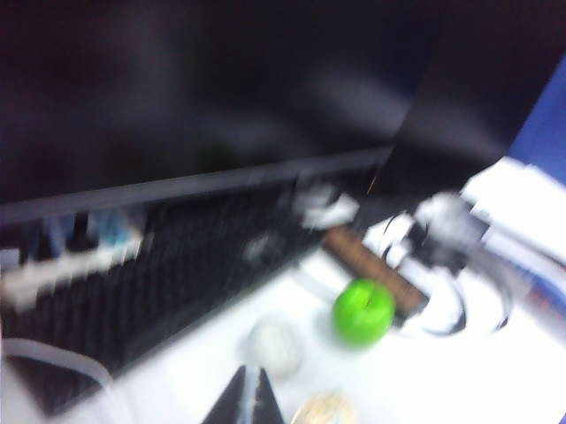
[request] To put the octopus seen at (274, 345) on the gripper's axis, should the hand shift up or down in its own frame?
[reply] down
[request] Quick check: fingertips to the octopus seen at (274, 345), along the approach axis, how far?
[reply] 27.3cm
